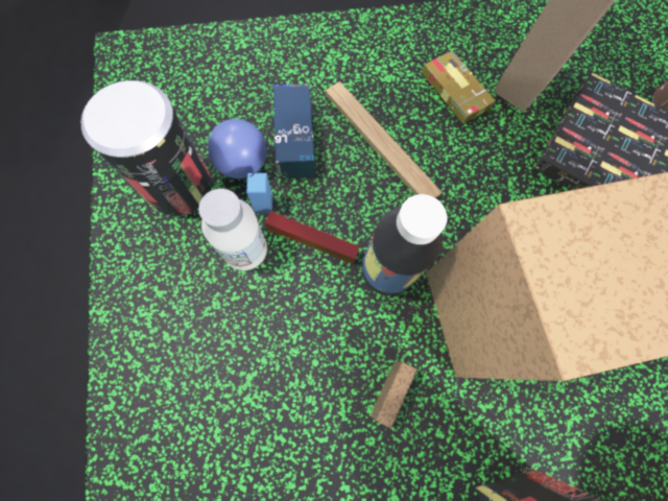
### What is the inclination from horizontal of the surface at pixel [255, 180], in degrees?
0

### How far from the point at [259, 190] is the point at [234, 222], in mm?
68

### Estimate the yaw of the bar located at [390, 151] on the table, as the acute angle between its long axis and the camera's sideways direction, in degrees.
52

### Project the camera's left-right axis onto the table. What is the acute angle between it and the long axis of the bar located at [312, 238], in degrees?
22

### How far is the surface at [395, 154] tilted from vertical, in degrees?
90

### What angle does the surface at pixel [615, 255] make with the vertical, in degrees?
90

